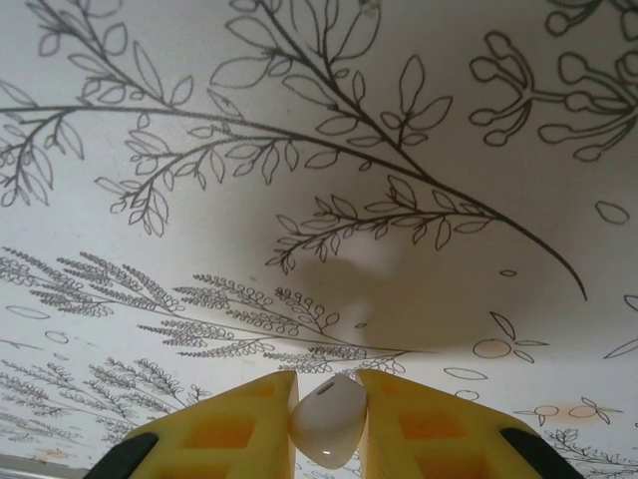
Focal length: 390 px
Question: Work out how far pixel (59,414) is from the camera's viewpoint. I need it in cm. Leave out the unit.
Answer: 15.0

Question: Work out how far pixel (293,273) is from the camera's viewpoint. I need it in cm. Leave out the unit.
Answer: 8.2

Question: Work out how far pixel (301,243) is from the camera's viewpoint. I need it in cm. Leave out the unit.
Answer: 7.6

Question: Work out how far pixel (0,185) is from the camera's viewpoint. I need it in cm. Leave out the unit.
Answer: 7.5

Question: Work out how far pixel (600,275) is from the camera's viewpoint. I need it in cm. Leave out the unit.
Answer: 7.3

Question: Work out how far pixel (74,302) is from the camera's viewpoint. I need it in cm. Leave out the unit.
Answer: 9.8

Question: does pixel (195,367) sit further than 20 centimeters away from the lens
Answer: No

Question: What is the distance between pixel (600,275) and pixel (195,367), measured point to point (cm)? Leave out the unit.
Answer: 10.2

